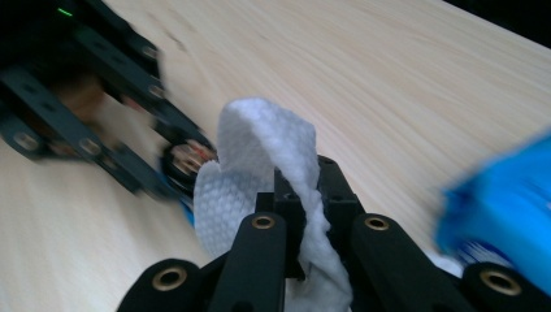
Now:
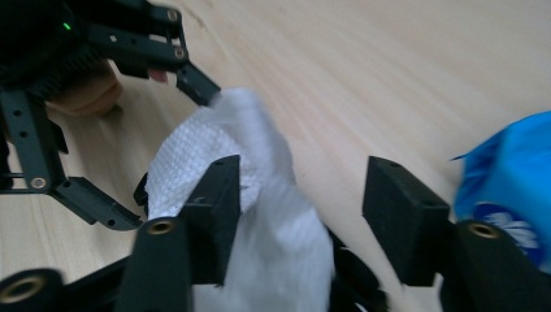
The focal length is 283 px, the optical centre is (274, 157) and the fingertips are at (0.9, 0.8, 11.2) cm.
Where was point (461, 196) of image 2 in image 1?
[444, 229]
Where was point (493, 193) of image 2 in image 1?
[474, 228]
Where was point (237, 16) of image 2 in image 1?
[218, 42]
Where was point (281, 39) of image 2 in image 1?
[263, 67]
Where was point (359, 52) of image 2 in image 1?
[338, 84]
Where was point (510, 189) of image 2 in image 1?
[490, 225]
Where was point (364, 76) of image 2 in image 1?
[344, 106]
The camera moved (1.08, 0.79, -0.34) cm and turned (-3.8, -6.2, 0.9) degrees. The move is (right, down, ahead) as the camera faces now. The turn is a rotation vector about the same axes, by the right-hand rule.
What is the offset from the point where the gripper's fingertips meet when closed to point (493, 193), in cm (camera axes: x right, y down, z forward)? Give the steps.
In image 1: (474, 228)
Lens distortion: small
With the camera's turn undone = (474, 228) rotated by (3.8, 6.2, -0.9) degrees = (521, 210)
Shift in x = 521 - 493 = 28 px
Pixels from centre = 521 - 274 = 247 px
Depth = (focal length · move right - pixels from centre · move ahead) / shift = (283 · 1.08 - 247 · (-0.34)) / 28 = (305.64 - (-83.98)) / 28 = 389.62 / 28 = 13.9 cm
Right of the camera = (x - centre x) · depth / focal length = (493 - 274) · 13.9 / 283 = 10.8 cm
Down from the camera = (y - centre y) · depth / focal length = (193 - 157) · 13.9 / 283 = 1.8 cm
Offset = (right, down, depth) - fingertips = (10.8, 1.8, 13.9) - (0.9, 0.8, 11.2) = (9.9, 1.0, 2.7) cm
Is that point where the fingertips would close? no
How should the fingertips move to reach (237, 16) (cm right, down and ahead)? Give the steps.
In image 1: (218, 42)
Lens distortion: small
With the camera's turn undone = (218, 42) rotated by (3.8, 6.2, -0.9) degrees = (246, 22)
Shift in x = 246 - 237 = 9 px, too small to triangulate
Estimated depth ≈ 29.7 cm
Right of the camera = (x - centre x) · depth / focal length = (237 - 274) · 29.7 / 283 = -3.9 cm
Down from the camera = (y - centre y) · depth / focal length = (16 - 157) · 29.7 / 283 = -14.8 cm
Offset = (right, down, depth) - fingertips = (-3.9, -14.8, 29.7) - (0.9, 0.8, 11.2) = (-4.8, -15.6, 18.5) cm
Is that point where the fingertips would close? no
